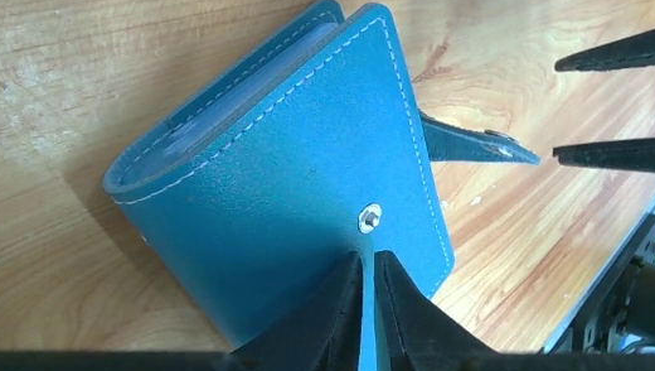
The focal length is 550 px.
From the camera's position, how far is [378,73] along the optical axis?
130mm

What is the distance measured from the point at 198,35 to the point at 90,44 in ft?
0.079

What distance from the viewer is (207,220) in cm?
11.1

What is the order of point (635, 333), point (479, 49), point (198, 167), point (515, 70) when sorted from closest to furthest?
point (198, 167), point (479, 49), point (515, 70), point (635, 333)

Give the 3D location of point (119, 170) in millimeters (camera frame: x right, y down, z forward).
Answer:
(-41, -3, 111)

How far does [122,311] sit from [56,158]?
1.47 inches

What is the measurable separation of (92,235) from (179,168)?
2.8 cm

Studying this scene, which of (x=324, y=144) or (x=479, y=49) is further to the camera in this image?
(x=479, y=49)

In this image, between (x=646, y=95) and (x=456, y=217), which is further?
(x=646, y=95)

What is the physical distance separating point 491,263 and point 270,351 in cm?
19.9

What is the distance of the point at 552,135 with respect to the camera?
0.925 ft

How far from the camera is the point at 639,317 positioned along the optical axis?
41.8 cm

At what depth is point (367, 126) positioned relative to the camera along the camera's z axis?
13.3 centimetres

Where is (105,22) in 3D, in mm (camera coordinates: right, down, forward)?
(-43, -32, 109)

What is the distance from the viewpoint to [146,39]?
0.379 feet

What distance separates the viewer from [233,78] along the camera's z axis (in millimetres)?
129

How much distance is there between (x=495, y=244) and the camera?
256 millimetres

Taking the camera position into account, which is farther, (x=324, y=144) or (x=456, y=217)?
(x=456, y=217)

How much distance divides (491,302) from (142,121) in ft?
0.675

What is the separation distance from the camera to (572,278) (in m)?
0.357

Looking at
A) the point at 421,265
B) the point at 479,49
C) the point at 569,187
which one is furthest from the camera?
the point at 569,187

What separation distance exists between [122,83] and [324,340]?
67mm

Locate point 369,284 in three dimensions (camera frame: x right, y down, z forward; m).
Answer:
(0.012, 0.028, 0.152)
